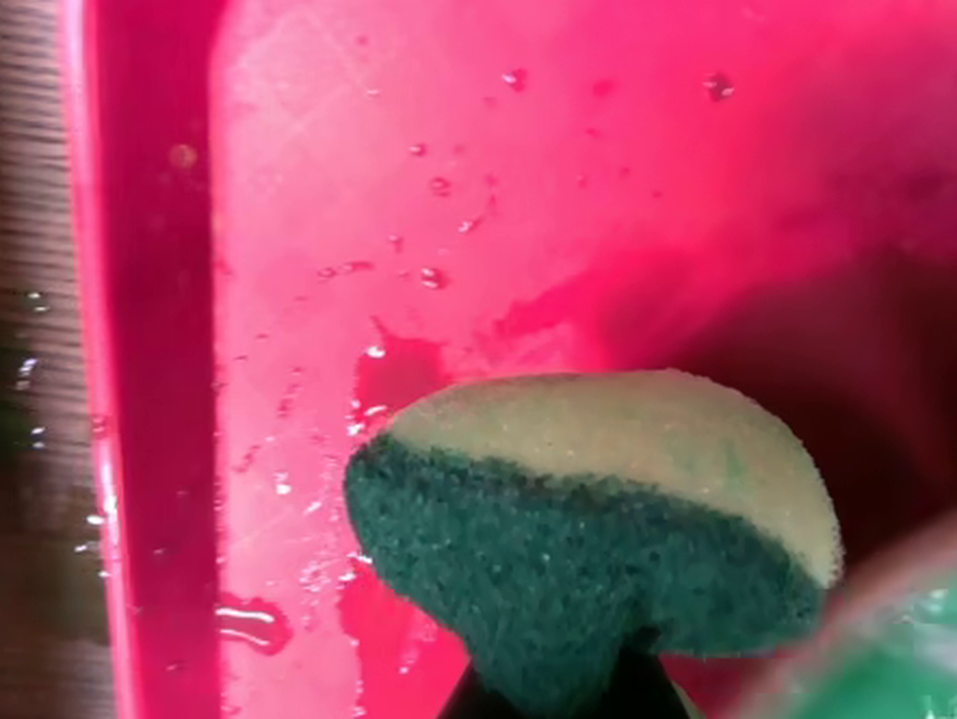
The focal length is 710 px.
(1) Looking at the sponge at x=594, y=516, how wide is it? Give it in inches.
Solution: approx. 1.3 in
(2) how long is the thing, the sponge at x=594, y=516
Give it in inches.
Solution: approx. 1.9 in
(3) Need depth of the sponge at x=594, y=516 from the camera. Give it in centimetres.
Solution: approx. 7.0 cm
